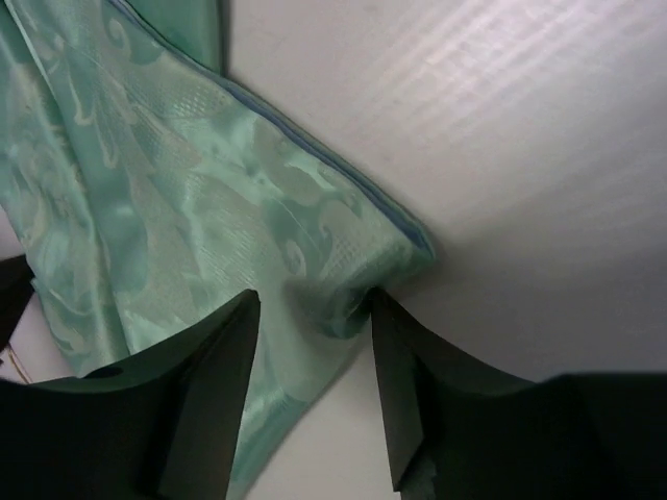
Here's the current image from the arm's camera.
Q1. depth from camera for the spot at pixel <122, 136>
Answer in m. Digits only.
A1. 0.181

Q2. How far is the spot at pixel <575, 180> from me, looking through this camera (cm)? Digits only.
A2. 9.8

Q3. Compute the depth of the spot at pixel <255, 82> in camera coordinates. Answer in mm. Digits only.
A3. 137

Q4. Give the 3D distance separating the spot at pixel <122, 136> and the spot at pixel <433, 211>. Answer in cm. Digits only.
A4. 14.4

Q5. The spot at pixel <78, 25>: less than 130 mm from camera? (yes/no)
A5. No

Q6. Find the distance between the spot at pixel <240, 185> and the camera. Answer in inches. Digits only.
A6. 6.1

